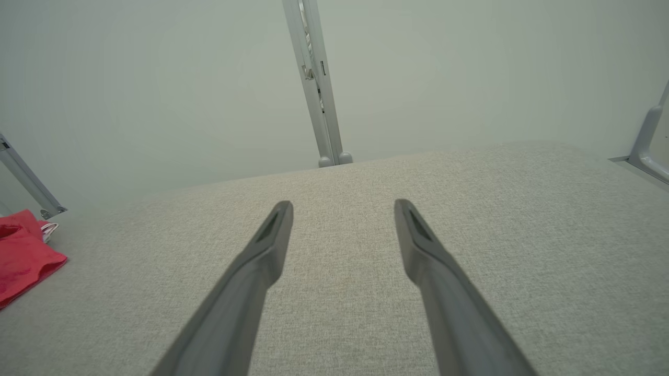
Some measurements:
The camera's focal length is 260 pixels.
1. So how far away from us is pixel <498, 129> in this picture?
720 millimeters
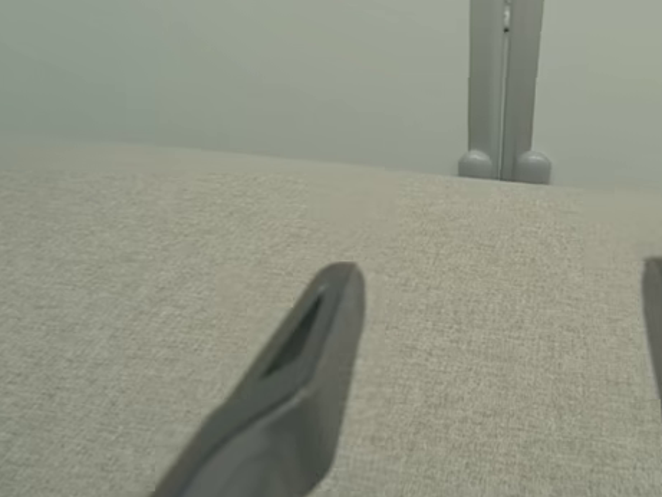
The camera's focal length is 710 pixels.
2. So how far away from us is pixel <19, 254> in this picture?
388 millimeters
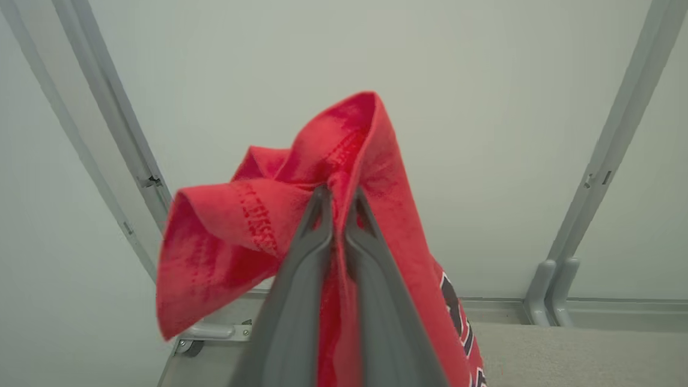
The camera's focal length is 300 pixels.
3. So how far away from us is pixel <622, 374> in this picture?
369 millimeters
